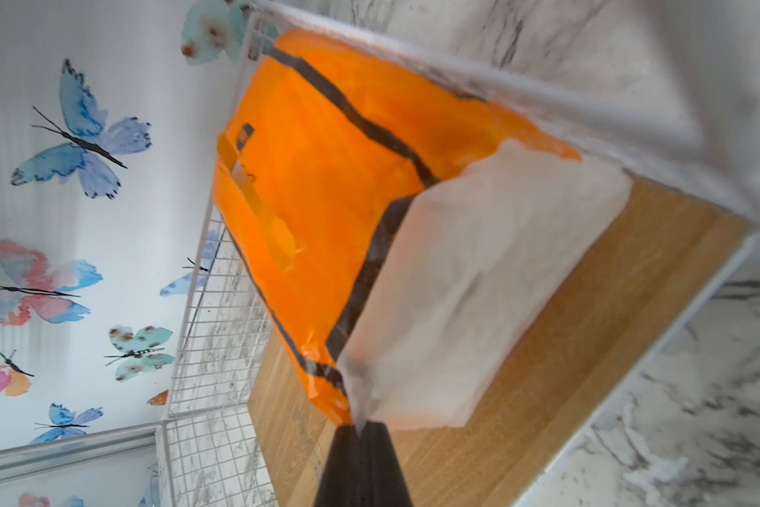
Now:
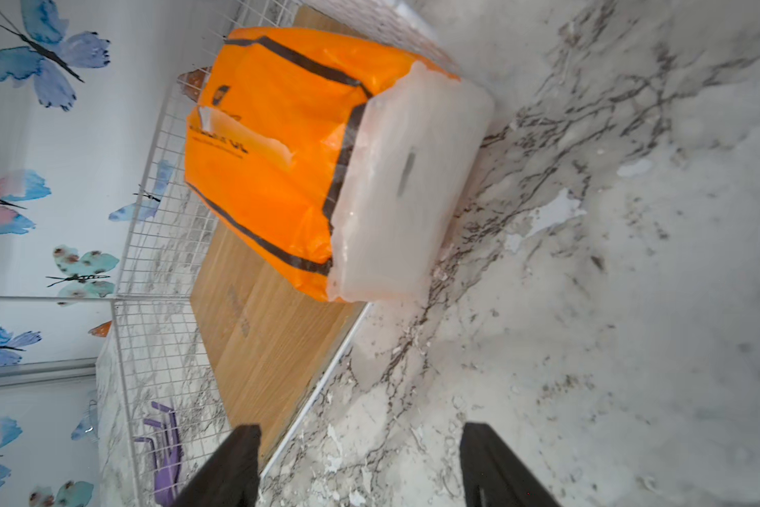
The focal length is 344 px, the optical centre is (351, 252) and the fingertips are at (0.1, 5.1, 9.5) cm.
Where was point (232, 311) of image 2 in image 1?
[300, 444]
